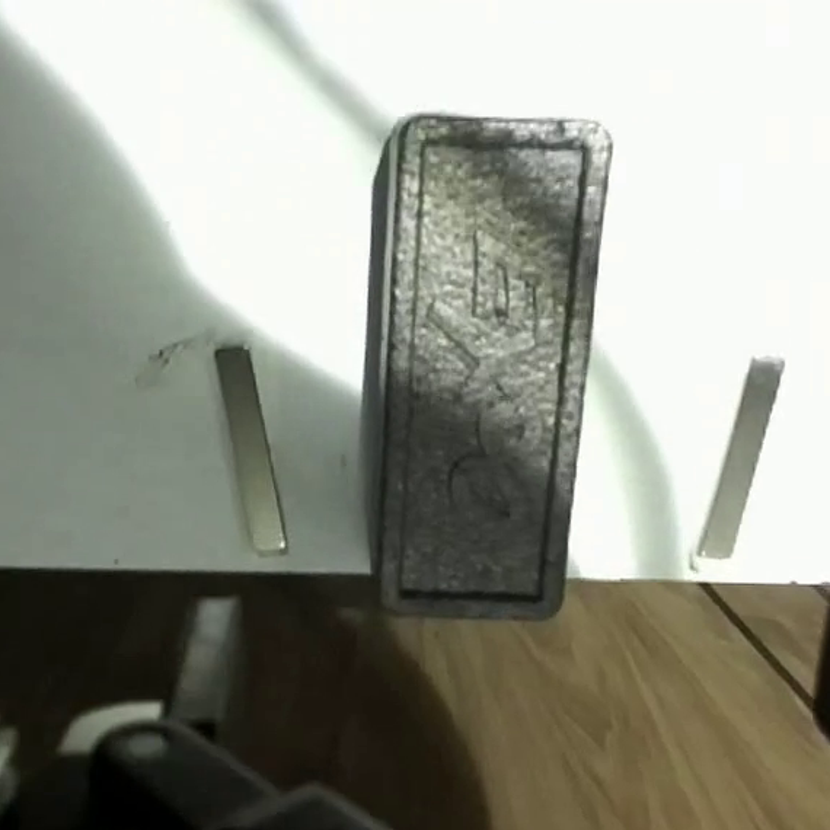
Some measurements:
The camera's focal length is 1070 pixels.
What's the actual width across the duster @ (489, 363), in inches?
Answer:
Somewhere near 2.2 inches.
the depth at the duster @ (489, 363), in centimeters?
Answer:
Estimated at 27.3 centimeters.
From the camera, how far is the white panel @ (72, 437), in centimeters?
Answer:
30.7 centimeters from the camera.
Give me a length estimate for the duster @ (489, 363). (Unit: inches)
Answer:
Probably 5.0 inches.
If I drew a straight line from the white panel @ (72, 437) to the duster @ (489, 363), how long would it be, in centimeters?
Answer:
Approximately 12.2 centimeters.
